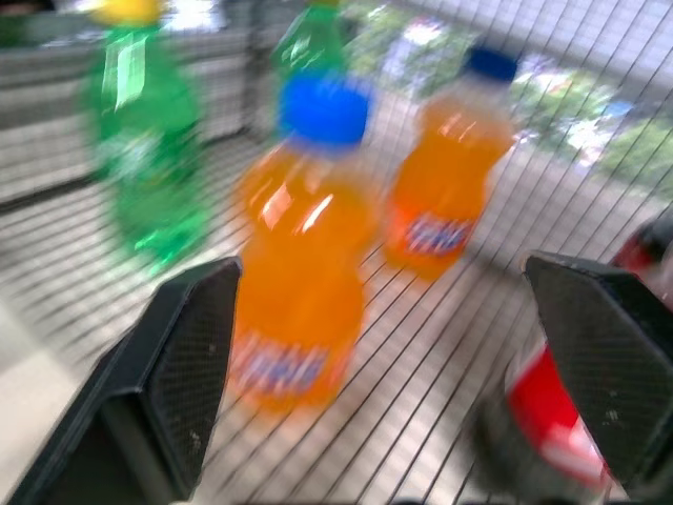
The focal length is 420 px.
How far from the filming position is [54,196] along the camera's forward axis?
0.990 ft

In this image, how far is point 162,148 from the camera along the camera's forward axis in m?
0.225

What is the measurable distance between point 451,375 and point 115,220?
9.22 inches

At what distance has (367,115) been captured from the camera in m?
0.135

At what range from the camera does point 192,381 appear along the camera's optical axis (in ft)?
0.234

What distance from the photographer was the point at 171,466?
2.55 inches

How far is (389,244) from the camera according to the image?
30.0 centimetres

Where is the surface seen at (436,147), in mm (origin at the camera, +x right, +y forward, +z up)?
(65, 256, 64)

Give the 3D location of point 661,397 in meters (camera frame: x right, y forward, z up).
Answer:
(0.049, 0.061, -0.022)

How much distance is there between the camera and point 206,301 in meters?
0.078

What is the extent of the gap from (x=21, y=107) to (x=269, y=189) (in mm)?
266

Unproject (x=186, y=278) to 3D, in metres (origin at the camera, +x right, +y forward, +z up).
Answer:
(-0.028, 0.079, -0.005)

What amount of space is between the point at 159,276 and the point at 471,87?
0.748ft

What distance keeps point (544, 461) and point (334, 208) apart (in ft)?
0.457

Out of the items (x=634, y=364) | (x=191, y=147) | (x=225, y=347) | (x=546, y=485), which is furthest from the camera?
(x=191, y=147)

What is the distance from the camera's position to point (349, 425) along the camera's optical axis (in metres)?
0.220

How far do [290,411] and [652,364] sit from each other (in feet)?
0.600

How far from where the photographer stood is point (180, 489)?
6.7 centimetres

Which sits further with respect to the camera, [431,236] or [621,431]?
[431,236]

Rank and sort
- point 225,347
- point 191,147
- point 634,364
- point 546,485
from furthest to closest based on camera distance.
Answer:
point 191,147
point 546,485
point 225,347
point 634,364

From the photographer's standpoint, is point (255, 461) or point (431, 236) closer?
point (255, 461)

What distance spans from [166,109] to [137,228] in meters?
0.082

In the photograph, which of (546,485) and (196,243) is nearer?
(546,485)
